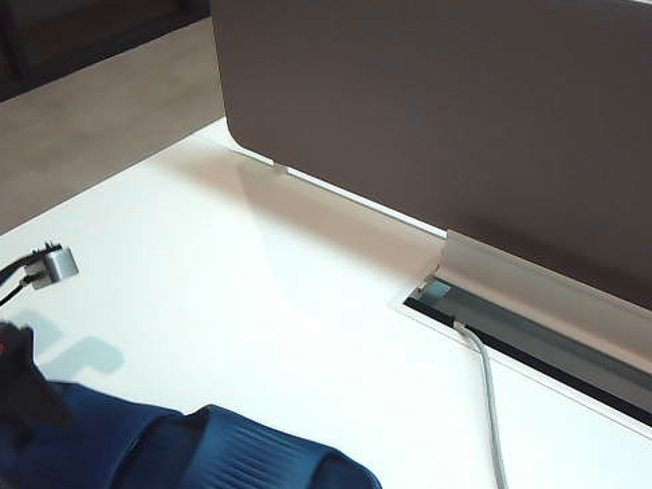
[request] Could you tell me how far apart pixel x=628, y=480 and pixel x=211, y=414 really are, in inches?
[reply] 15.1
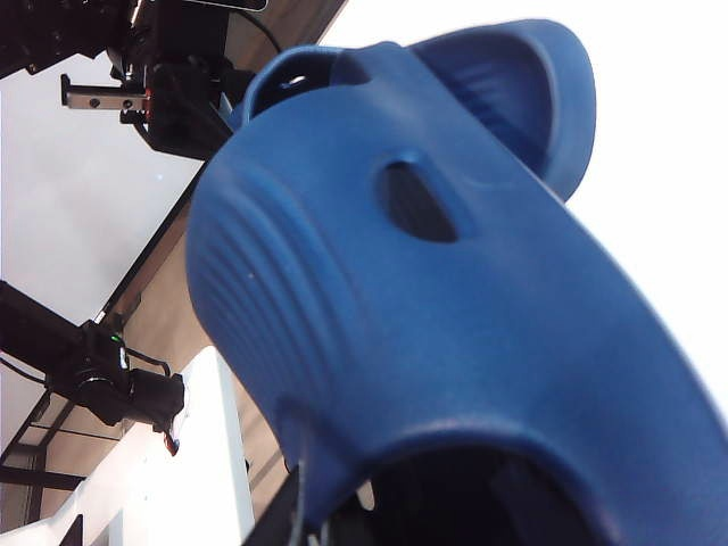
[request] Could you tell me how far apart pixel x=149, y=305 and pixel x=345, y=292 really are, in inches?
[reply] 136.3
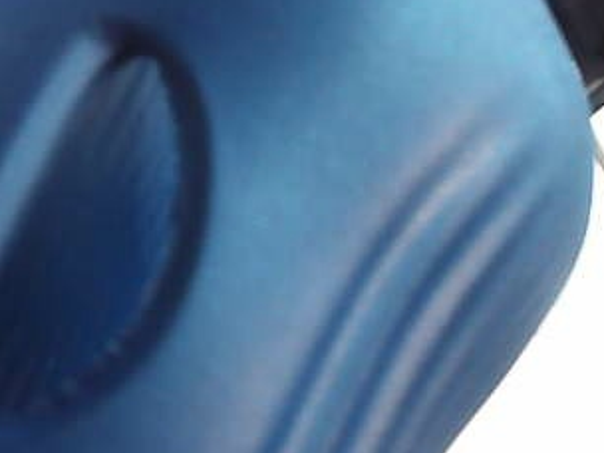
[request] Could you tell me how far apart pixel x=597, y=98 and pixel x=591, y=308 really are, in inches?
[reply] 4.8
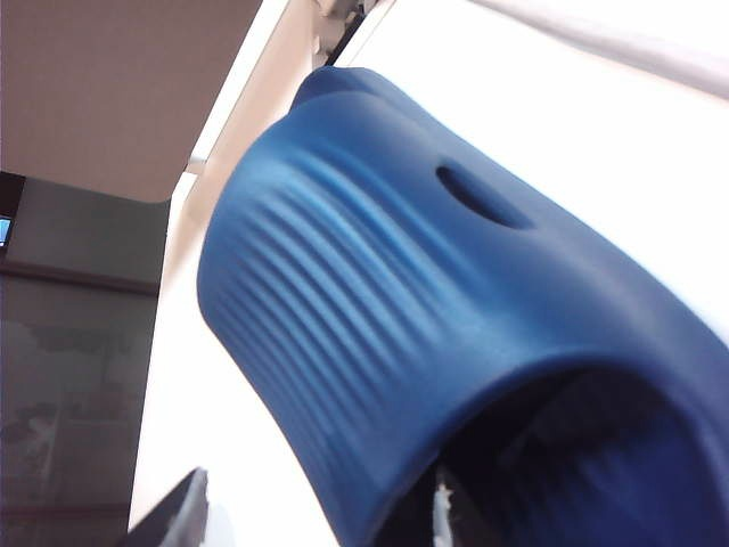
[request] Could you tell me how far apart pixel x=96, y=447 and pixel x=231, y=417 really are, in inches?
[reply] 96.9
